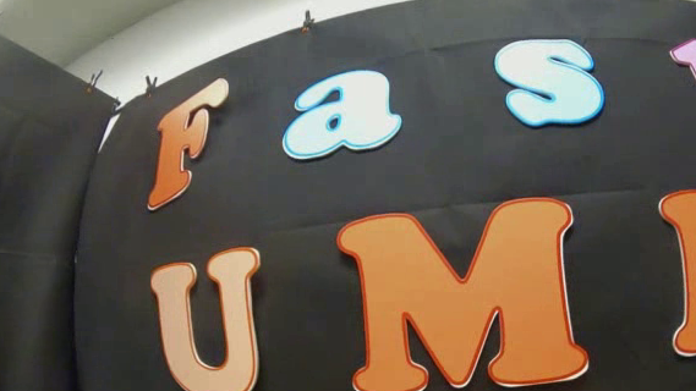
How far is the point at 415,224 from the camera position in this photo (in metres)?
0.637

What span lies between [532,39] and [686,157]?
1.510 ft

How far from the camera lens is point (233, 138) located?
974mm

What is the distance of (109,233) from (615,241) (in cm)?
132.1

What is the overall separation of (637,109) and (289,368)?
0.872 metres

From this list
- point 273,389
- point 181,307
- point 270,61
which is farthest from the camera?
point 270,61

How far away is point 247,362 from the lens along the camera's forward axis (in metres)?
0.658

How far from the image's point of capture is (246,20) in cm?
141.9

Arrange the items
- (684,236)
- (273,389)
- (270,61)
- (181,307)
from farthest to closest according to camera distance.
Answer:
1. (270,61)
2. (181,307)
3. (273,389)
4. (684,236)

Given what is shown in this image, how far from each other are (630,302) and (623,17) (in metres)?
0.807

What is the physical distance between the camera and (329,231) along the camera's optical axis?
69.8cm

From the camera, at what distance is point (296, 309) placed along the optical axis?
657mm

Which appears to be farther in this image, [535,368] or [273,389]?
[273,389]

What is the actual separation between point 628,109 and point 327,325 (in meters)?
0.742

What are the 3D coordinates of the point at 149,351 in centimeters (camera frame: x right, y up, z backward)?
(-51.7, -39.4, -82.0)

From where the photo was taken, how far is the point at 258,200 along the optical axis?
2.709ft

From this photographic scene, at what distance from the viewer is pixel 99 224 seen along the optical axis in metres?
1.138

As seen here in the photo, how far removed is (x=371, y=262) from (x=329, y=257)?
8.1 cm

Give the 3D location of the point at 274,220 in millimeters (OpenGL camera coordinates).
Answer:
(-147, -52, -778)

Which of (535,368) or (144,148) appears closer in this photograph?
(535,368)

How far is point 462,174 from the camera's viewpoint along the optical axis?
0.672 metres

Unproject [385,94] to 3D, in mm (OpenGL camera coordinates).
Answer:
(74, 256, -841)

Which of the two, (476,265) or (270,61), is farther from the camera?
(270,61)
